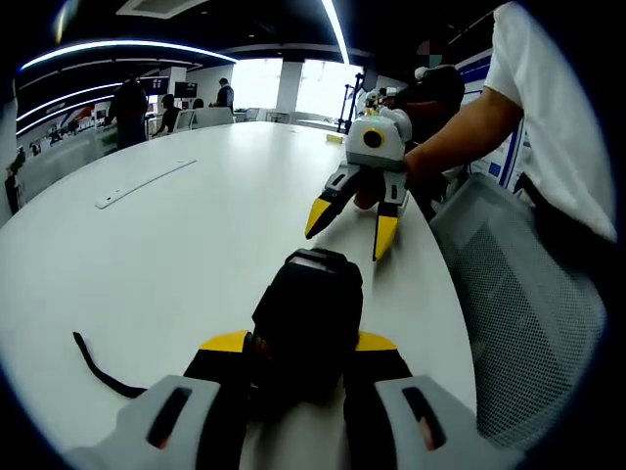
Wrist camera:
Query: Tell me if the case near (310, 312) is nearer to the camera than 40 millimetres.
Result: no
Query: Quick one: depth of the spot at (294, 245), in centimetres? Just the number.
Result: 24
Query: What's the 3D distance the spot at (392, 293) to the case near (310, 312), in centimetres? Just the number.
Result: 16
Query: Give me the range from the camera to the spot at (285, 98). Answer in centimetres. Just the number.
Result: 491
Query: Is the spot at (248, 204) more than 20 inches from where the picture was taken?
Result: no
